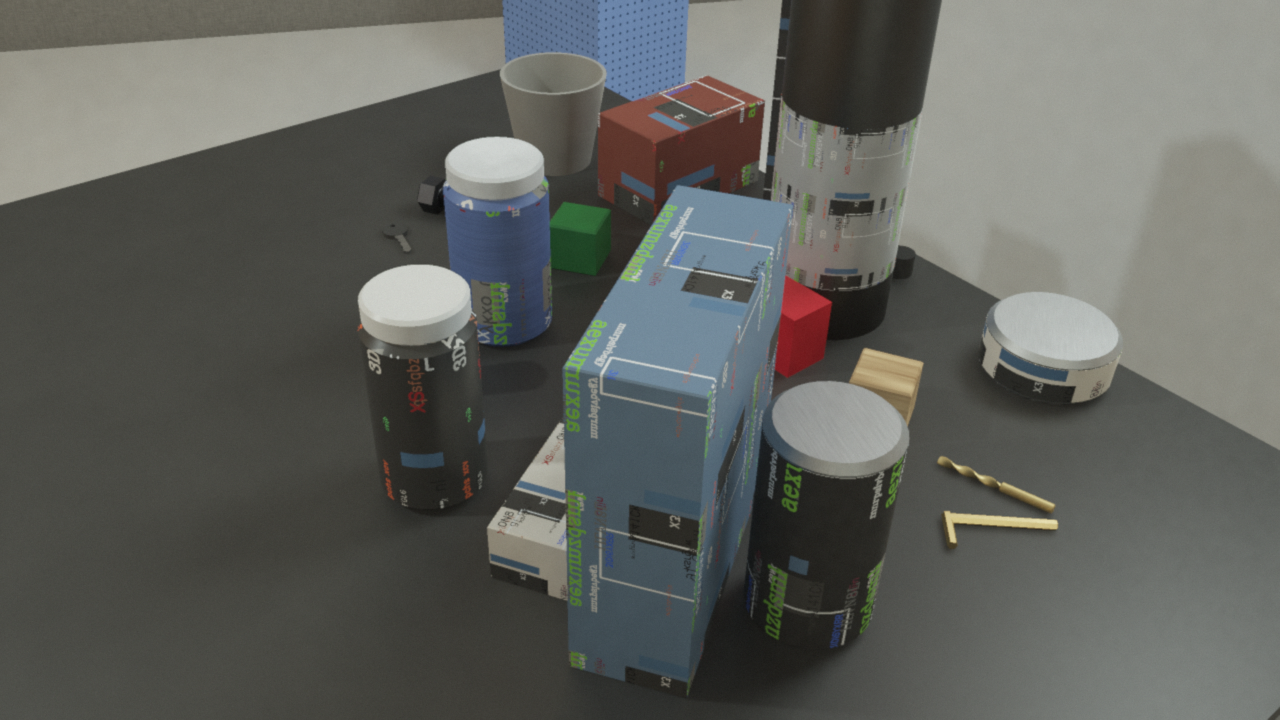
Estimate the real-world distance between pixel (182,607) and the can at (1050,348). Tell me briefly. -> Straight-line distance, pixel (182,607) to the can at (1050,348): 523 mm.
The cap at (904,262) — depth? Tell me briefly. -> The scene depth at the cap at (904,262) is 837 mm.
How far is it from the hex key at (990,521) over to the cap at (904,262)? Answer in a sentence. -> A string stretched from the hex key at (990,521) to the cap at (904,262) would measure 256 mm.
